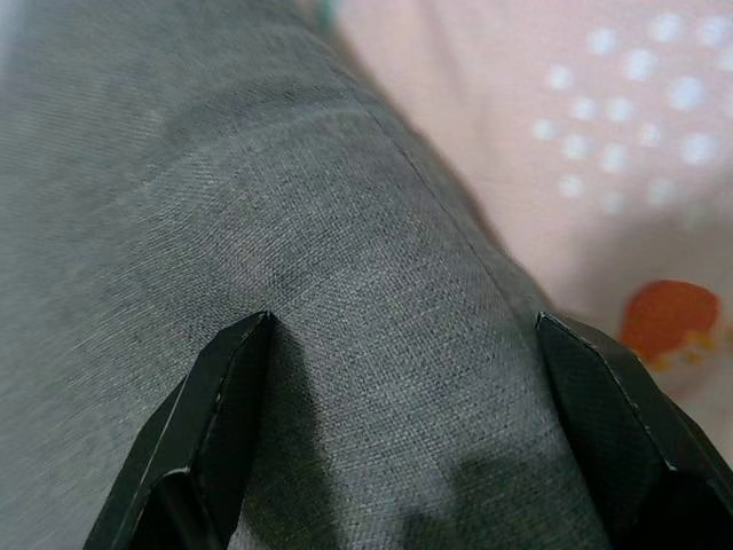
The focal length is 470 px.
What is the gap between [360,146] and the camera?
0.117m

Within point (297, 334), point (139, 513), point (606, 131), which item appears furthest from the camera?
point (606, 131)

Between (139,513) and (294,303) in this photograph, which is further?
(294,303)

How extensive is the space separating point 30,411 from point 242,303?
68 millimetres

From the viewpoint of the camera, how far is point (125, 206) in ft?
0.400

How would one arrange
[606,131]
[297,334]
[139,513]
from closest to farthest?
[139,513]
[297,334]
[606,131]

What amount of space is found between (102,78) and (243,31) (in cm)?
4.4

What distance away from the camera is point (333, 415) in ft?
0.313

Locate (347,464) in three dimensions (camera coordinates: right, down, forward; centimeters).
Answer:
(-0.4, 3.9, 9.2)

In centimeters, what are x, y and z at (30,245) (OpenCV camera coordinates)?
(-9.8, -0.7, 13.5)

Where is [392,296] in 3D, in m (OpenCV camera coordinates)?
(0.005, 0.006, 0.098)

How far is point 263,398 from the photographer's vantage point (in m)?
0.101

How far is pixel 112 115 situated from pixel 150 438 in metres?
0.100

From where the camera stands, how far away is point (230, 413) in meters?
0.083

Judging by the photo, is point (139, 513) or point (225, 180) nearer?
point (139, 513)

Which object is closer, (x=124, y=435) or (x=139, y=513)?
(x=139, y=513)

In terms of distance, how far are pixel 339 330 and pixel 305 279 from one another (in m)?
0.014

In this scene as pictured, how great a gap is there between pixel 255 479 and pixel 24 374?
0.076 metres

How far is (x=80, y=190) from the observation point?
0.131 metres

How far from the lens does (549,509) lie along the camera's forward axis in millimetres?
80

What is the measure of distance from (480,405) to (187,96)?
0.107m

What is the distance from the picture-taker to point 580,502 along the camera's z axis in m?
0.081

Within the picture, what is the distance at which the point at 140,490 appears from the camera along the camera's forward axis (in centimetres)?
6.5
